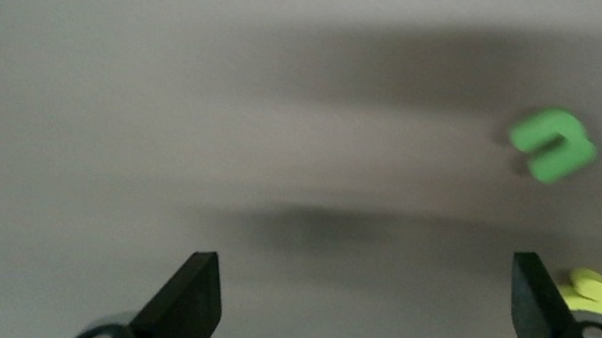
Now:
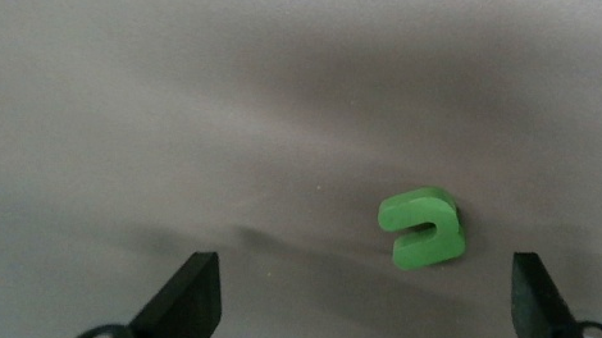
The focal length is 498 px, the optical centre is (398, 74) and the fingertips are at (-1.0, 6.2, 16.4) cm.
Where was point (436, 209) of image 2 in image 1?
[562, 122]
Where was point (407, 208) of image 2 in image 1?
[536, 126]
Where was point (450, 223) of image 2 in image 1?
[578, 132]
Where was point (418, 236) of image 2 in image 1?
[550, 151]
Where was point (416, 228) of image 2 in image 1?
[548, 143]
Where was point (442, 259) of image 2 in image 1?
[578, 165]
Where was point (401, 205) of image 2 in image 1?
[530, 125]
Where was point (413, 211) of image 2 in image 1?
[542, 128]
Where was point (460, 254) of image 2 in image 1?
[594, 158]
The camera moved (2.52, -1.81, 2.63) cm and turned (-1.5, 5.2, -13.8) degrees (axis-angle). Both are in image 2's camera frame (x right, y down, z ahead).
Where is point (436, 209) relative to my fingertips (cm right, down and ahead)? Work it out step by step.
Same point in image 1: (562, 122)
Lens distortion: small
Corrected for the turn = (562, 122) rotated by (1.5, -5.2, 13.8) degrees = (499, 139)
Parallax in y = 139 - 209 = -70 px
Pixels from centre = 139 - 74 = 65 px
Depth = (focal length · move down - pixels from centre · move ahead) / parallax = (498 · (-1.81) - 65 · 2.63) / (-70) = (-901.38 - 170.95) / (-70) = -1072.33 / (-70) = 15.3 cm
Right of the camera = (x - centre x) · depth / focal length = (436 - 398) · 15.3 / 498 = 1.2 cm
Down from the camera = (y - centre y) · depth / focal length = (209 - 74) · 15.3 / 498 = 4.1 cm
Offset = (right, down, depth) - fingertips = (1.2, 4.1, 15.3) - (-1.0, 6.2, 16.4) = (2.2, -2.1, -1.1) cm
Between the fingers? no
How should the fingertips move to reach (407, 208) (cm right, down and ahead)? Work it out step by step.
Same point in image 1: (536, 126)
Lens distortion: small
Corrected for the turn = (536, 126) rotated by (1.5, -5.2, 13.8) degrees = (474, 137)
Parallax in y = 137 - 208 = -71 px
Pixels from centre = 137 - 74 = 63 px
Depth = (focal length · move down - pixels from centre · move ahead) / parallax = (498 · (-1.81) - 63 · 2.63) / (-71) = (-901.38 - 165.69) / (-71) = -1067.07 / (-71) = 15.0 cm
Right of the camera = (x - centre x) · depth / focal length = (407 - 398) · 15.0 / 498 = 0.3 cm
Down from the camera = (y - centre y) · depth / focal length = (208 - 74) · 15.0 / 498 = 4.0 cm
Offset = (right, down, depth) - fingertips = (0.3, 4.0, 15.0) - (-1.0, 6.2, 16.4) = (1.3, -2.2, -1.4) cm
Between the fingers? no
